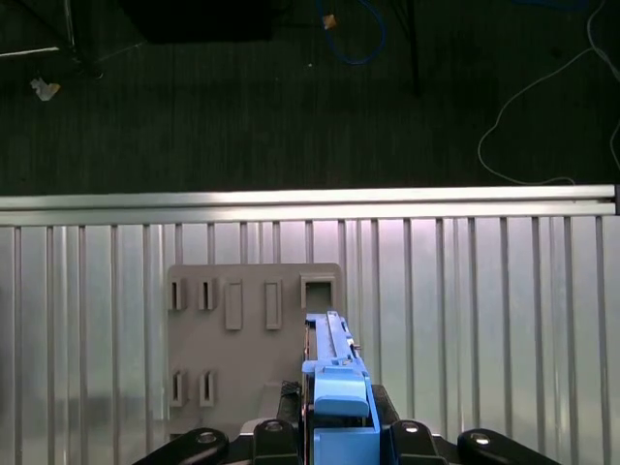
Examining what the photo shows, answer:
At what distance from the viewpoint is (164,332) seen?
0.463 m

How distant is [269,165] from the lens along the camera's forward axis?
4.287 ft

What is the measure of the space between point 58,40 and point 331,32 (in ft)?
2.853

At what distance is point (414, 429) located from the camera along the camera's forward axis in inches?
4.29

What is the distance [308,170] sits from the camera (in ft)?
4.295

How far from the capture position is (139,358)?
46.2 centimetres

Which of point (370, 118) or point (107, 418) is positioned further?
point (370, 118)

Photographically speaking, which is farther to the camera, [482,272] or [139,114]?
[139,114]

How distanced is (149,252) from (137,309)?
0.071 meters

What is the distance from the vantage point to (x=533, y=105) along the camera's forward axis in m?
1.339

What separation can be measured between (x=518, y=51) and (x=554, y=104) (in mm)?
225

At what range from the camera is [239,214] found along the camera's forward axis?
0.467 meters

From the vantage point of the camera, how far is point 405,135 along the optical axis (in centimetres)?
132.1

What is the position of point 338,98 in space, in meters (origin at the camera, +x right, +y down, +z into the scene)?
(0.097, -0.479, 1.318)

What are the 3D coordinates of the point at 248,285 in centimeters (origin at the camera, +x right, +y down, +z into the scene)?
(-7.4, 5.7, 45.7)

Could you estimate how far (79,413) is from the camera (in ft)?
1.511

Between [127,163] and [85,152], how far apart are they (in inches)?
5.85

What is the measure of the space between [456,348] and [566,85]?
1.325 m

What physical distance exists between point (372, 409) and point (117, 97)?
1460mm

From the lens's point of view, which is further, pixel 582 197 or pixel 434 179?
pixel 434 179

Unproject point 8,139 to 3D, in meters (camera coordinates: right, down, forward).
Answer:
(-1.032, -0.336, 1.294)
